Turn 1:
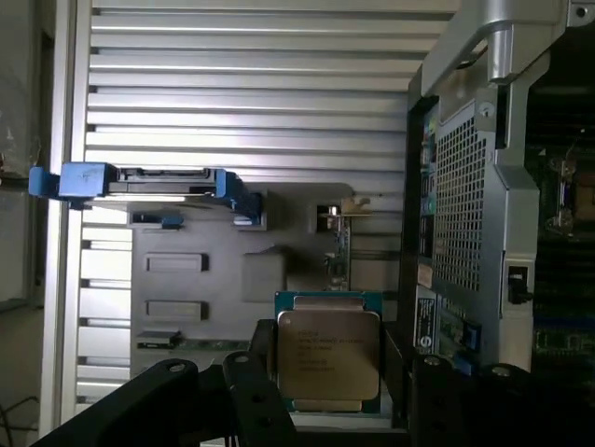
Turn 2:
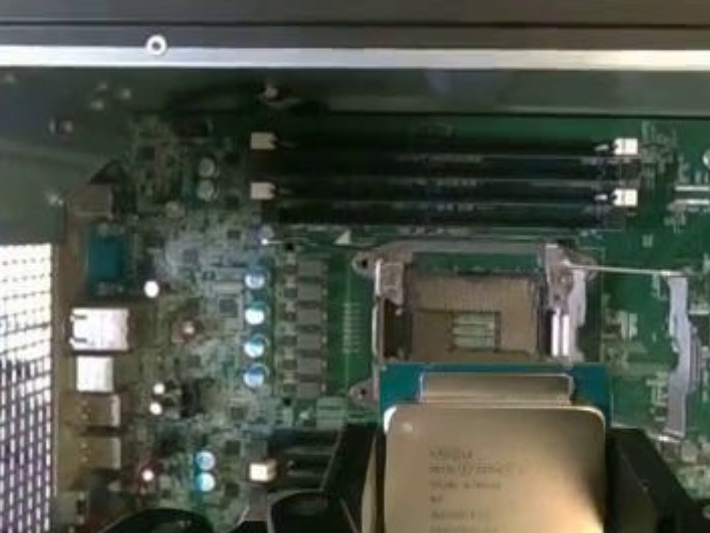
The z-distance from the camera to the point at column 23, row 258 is twenty-nine centimetres.
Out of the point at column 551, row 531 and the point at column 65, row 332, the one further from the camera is the point at column 65, row 332.
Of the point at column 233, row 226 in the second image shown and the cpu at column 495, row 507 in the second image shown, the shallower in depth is the cpu at column 495, row 507 in the second image shown.
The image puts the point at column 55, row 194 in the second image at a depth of twenty-eight centimetres.
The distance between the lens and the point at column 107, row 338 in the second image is thirty-three centimetres.
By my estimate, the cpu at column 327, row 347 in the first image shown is thirteen centimetres from the camera.
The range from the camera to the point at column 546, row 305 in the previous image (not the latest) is thirty-four centimetres.
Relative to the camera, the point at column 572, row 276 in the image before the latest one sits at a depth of thirty-three centimetres.
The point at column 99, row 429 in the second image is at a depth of thirty-four centimetres.
